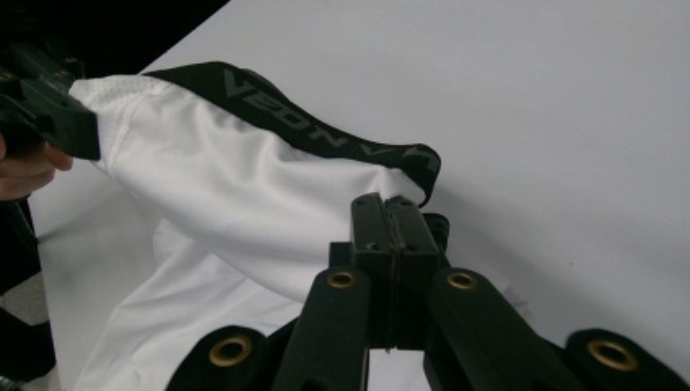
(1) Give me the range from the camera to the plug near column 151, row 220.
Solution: No plug in view, so I can't say.
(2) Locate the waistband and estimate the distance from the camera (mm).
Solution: column 326, row 132, 166 mm
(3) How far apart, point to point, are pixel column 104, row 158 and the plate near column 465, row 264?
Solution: I can't tell, because I don't see any plate.
